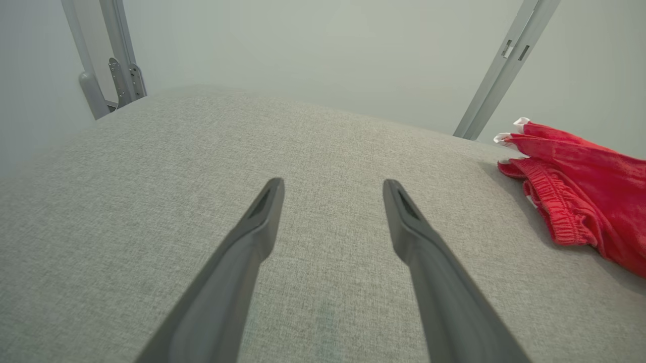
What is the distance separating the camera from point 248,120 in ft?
1.041

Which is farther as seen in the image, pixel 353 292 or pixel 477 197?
pixel 477 197

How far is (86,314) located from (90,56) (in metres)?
0.793

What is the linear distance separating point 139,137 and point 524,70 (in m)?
0.786

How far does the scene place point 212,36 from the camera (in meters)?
0.648

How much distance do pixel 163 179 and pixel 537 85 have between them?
804 mm

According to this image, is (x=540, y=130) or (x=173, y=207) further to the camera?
(x=540, y=130)

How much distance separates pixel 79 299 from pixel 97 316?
1.8cm

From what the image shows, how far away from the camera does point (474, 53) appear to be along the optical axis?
57.3cm

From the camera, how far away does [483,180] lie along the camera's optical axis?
0.956 feet

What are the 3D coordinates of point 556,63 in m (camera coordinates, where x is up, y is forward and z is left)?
(0.256, 0.557, -0.552)

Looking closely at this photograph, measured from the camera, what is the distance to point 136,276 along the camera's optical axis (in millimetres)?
150

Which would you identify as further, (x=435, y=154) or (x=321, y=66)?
(x=321, y=66)

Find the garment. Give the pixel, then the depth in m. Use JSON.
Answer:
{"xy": [580, 196], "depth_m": 0.222}

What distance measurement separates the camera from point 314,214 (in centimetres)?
20.9

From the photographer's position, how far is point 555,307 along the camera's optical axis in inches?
6.90

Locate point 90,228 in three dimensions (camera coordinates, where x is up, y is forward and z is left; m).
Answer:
(-0.042, 0.170, 0.170)

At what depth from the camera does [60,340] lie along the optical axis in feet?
0.392
